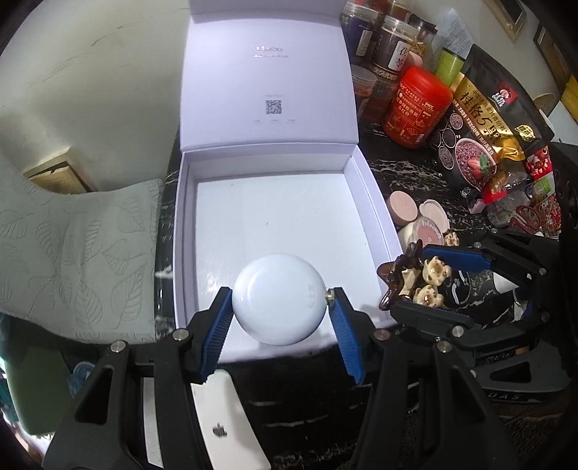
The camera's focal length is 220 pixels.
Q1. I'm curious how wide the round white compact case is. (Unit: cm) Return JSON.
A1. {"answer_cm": 4.6}

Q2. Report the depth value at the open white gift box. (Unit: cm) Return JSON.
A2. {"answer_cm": 23.3}

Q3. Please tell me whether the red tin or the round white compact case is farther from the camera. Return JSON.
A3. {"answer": "red tin"}

